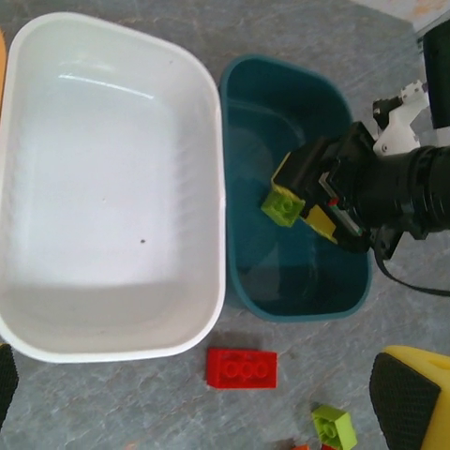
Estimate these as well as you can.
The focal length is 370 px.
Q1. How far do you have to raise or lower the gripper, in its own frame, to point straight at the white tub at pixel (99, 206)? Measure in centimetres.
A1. Down 5.0 cm

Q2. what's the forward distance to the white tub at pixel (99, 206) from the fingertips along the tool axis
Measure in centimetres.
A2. Approximately 22.0 cm

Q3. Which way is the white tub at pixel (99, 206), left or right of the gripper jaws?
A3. Left

